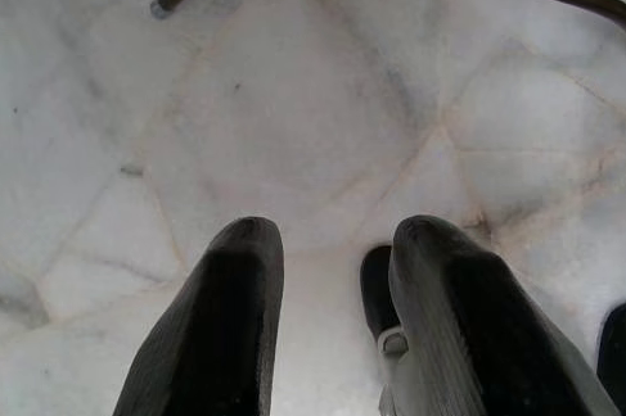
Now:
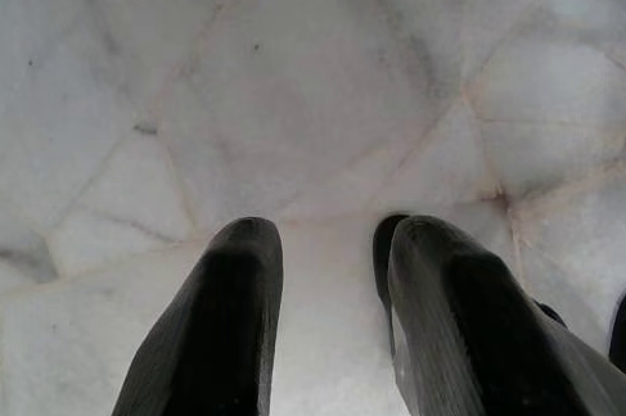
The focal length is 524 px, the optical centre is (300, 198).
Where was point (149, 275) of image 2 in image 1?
[140, 316]
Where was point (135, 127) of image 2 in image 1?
[121, 169]
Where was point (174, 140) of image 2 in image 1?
[160, 181]
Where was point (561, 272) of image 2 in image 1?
[545, 295]
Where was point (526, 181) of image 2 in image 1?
[506, 207]
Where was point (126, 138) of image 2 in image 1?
[113, 180]
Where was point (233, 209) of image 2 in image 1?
hidden
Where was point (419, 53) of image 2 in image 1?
[396, 87]
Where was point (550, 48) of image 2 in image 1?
[522, 77]
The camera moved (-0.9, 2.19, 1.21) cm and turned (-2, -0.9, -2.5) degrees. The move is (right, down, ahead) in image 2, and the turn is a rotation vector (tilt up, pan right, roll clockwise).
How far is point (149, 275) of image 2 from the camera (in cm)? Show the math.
Match in image 1: (140, 316)
Lens distortion: small
Corrected for the turn = (140, 316) rotated by (2, 0.9, 2.5) degrees = (146, 290)
Parallax in y = 290 − 275 = 15 px
Pixels from centre = 290 − 198 = 92 px
Depth = (focal length × move down − pixels from centre × move ahead) / parallax = (524 × 2.19 − 92 × 1.21) / 15 = (1147.56 − 111.32) / 15 = 1036.24 / 15 = 69.1 cm
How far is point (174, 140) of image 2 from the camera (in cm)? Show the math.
Match in image 1: (160, 181)
Lens distortion: small
Corrected for the turn = (160, 181) rotated by (2, 0.9, 2.5) degrees = (170, 157)
Parallax in y = 157 − 140 = 17 px
Pixels from centre = 157 − 198 = -41 px
Depth = (focal length × move down − pixels from centre × move ahead) / parallax = (524 × 2.19 − (-41) × 1.21) / 17 = (1147.56 − (-49.61)) / 17 = 1197.17 / 17 = 70.4 cm
